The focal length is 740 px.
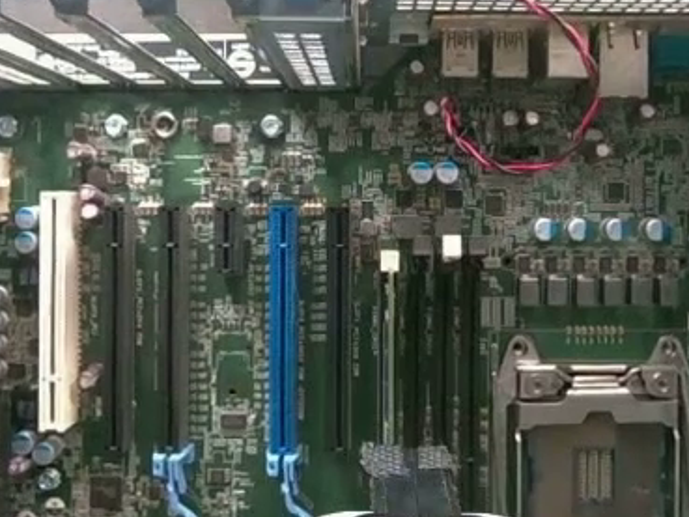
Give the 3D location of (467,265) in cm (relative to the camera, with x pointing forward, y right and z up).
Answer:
(27.2, 4.6, -0.2)

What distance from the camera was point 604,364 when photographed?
0.904 ft

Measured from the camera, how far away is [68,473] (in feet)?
0.949

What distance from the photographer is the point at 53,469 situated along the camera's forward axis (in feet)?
0.950

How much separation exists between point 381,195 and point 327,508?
120mm

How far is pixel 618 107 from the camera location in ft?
0.893

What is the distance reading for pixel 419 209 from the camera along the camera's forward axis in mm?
278

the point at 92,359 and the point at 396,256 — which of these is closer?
the point at 396,256

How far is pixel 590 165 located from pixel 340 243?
99 mm

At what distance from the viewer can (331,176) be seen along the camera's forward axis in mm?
278

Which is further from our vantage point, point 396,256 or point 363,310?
point 363,310

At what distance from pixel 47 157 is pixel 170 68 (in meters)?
0.074

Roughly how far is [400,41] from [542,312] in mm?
115

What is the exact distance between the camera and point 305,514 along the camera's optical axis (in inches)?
10.73

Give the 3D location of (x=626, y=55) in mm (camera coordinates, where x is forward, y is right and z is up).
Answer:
(242, 97, 70)

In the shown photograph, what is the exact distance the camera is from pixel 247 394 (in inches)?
11.23

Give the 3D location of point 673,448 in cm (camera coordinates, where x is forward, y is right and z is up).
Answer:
(27.9, 12.4, -7.2)

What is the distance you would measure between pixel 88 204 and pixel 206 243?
0.045m

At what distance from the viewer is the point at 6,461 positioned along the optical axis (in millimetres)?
282

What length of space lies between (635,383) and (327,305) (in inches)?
4.71

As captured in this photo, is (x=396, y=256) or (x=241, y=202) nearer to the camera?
(x=396, y=256)
